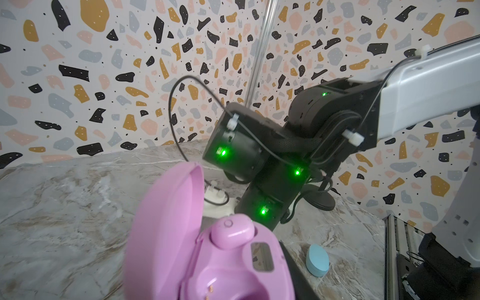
Prompt: Depth comparison between the closed blue case at (317, 259) and the charging case at (207, 262): which is farther? Use a full sentence.
Response: Seen from the camera, of the closed blue case at (317, 259) and the charging case at (207, 262) the further one is the closed blue case.

Prompt: Give me the width of the closed blue case at (317, 259), please. Answer in inches. Tell me briefly.
Response: The closed blue case at (317, 259) is roughly 1.9 inches across.

